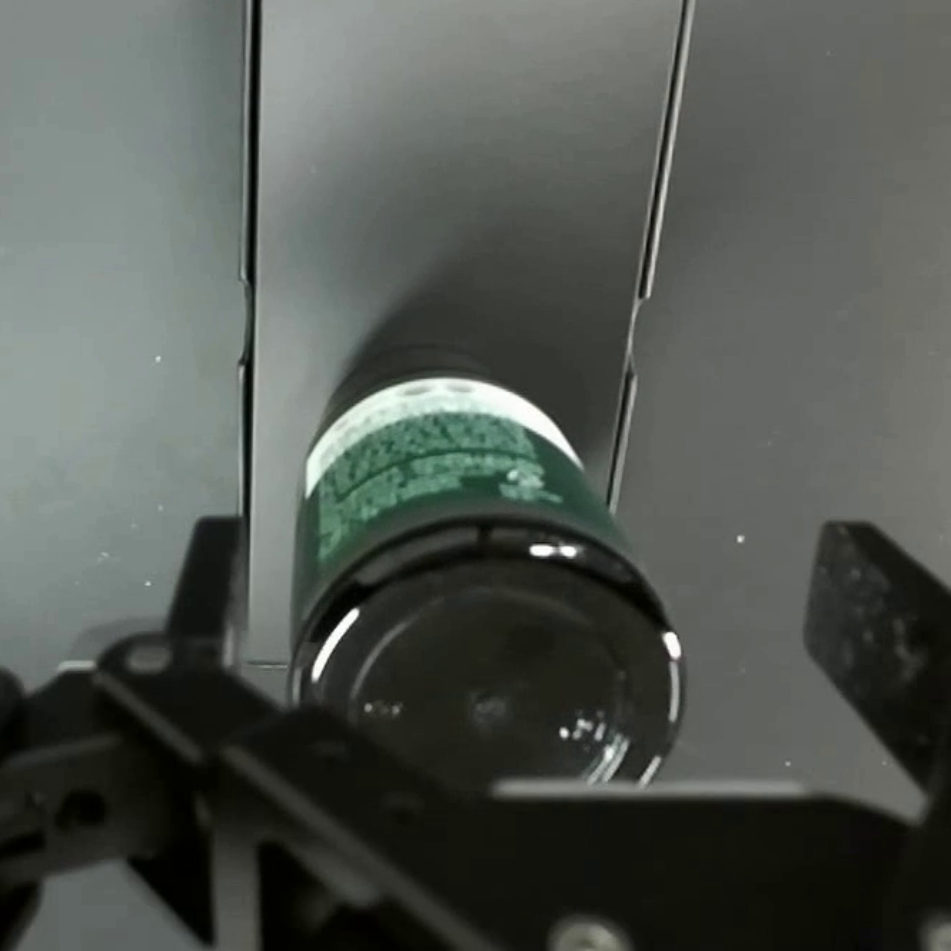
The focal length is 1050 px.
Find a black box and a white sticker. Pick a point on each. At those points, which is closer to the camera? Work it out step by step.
Black box: at (464, 45), depth ≈ 24.1 cm
White sticker: at (444, 395), depth ≈ 21.3 cm
Compare the depths: 21.3 < 24.1
Closer: white sticker
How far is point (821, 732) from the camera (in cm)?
40.3
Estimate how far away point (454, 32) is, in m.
0.240
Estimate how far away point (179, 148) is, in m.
0.322
